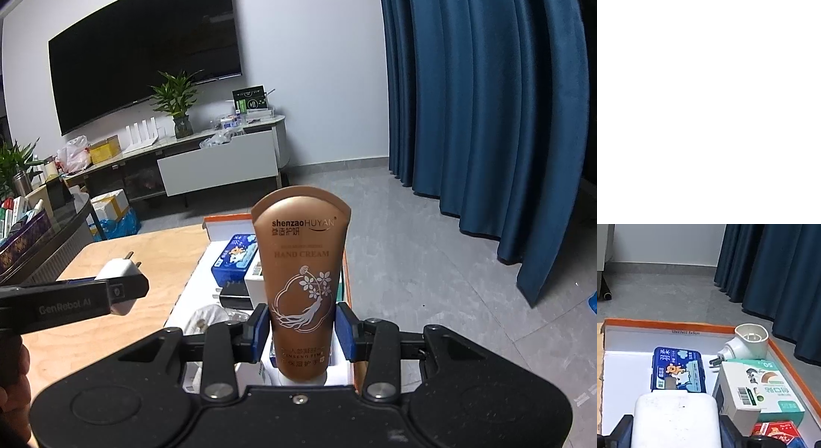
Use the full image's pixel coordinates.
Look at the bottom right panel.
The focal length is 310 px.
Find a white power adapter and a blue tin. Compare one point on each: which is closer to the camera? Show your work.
White power adapter: at (676, 426), depth ~ 13.3 cm
Blue tin: at (676, 370), depth ~ 34.9 cm
Depths: 13.3 < 34.9
Closer to the camera: white power adapter
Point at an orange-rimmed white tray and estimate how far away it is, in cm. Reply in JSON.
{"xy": [623, 373], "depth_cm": 38.2}
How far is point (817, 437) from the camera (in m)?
0.30
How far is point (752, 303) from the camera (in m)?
1.56
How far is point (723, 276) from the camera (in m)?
1.77
